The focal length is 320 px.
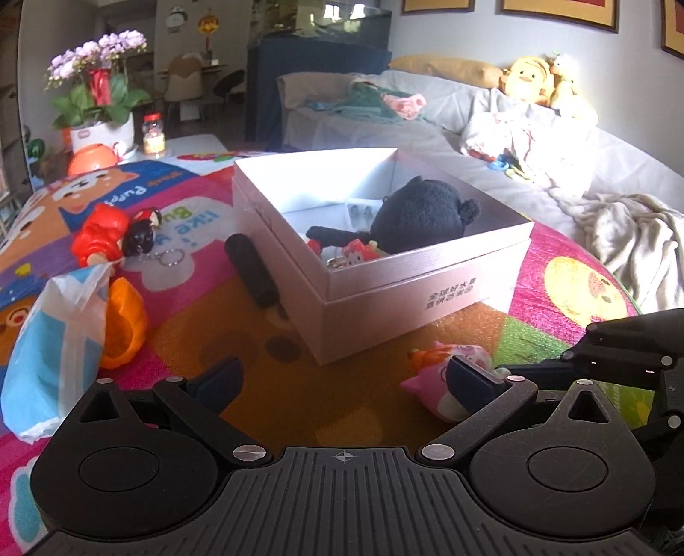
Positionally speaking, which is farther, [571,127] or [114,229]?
[571,127]

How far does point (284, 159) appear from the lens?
0.984 feet

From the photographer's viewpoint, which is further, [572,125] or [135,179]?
[572,125]

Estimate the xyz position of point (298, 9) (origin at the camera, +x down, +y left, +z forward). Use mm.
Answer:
(-2171, 349, 1832)

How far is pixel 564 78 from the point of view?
941mm

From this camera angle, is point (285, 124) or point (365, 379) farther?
point (285, 124)

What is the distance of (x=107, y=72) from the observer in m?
0.689

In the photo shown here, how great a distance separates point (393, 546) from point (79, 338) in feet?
0.564

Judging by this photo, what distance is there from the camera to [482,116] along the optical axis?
97.7 cm

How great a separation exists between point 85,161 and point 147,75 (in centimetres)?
430.9

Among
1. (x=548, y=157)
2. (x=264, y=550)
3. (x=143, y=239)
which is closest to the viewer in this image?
(x=264, y=550)

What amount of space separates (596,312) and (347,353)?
26.8 centimetres

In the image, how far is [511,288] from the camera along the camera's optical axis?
27.4 centimetres

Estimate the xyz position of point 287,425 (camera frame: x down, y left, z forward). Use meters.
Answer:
(0.076, 0.029, 0.156)

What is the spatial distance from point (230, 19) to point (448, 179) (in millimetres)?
5253

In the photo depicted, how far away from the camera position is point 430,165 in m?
0.322

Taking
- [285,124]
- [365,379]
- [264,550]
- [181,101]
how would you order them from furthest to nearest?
[181,101] > [285,124] > [365,379] > [264,550]

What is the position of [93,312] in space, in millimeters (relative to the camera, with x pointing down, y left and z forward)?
(17, 145, 145)

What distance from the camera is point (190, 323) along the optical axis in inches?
8.07

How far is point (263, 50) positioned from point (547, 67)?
163.1cm

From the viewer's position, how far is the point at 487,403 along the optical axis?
0.324 feet

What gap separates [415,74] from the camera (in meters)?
1.565

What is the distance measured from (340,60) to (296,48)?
1.052 feet
